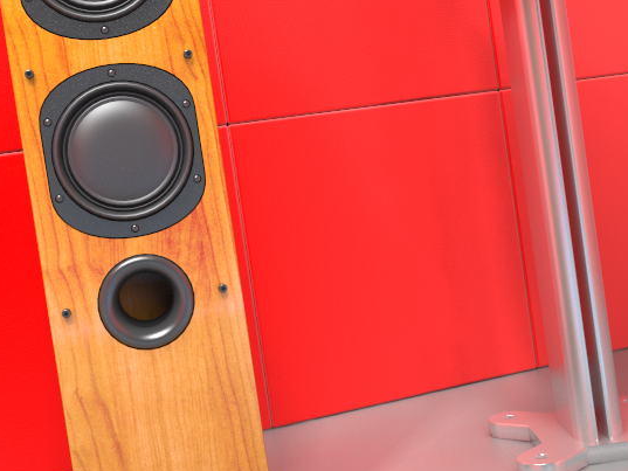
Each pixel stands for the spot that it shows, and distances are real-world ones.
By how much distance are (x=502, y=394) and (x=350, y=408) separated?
25 cm

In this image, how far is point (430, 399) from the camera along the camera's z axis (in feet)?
5.74

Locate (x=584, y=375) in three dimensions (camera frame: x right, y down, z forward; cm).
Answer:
(34, 17, 130)

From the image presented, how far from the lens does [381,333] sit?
1759 mm

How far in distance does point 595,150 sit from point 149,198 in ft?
3.51

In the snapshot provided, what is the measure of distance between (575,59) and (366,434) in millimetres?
795

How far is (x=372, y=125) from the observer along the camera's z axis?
1.75m

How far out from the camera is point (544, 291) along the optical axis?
138cm

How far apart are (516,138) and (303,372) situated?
56 cm

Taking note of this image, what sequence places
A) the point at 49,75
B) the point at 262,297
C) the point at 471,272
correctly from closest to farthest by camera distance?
the point at 49,75 < the point at 262,297 < the point at 471,272

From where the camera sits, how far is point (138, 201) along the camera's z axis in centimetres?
108

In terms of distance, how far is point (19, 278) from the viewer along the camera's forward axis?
61.2 inches

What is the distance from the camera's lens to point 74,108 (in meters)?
1.07

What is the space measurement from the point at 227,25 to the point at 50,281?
72 centimetres

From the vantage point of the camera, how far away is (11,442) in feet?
5.09

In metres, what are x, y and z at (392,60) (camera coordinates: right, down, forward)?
(0.13, -0.30, 1.76)

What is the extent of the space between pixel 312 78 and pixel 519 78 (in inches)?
18.2

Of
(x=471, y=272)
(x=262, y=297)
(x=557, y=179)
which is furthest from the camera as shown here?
(x=471, y=272)

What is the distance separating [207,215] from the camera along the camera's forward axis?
1.10 meters

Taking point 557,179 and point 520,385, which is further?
point 520,385

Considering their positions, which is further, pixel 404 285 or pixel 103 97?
pixel 404 285

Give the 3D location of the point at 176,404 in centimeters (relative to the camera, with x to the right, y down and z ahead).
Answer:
(-15, 18, 110)

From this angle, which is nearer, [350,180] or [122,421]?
[122,421]
